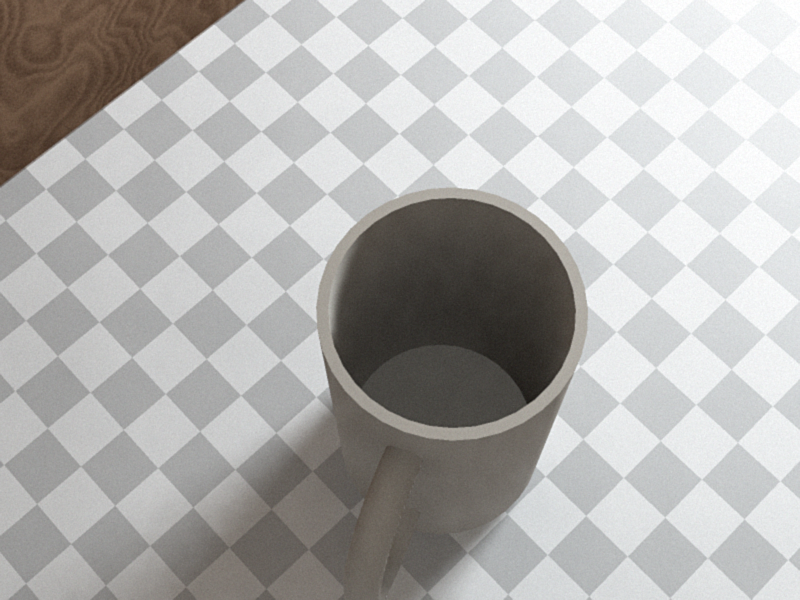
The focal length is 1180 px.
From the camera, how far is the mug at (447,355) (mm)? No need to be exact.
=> 401 mm
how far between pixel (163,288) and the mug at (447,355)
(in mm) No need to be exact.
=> 103 mm
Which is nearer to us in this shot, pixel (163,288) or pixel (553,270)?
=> Pixel (553,270)
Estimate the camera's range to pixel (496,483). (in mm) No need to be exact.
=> 331 mm
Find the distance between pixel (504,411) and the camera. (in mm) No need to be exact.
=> 394 mm
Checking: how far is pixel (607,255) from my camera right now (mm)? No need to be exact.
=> 419 mm
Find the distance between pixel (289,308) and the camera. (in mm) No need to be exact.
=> 413 mm
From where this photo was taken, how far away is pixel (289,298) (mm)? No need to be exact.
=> 414 mm
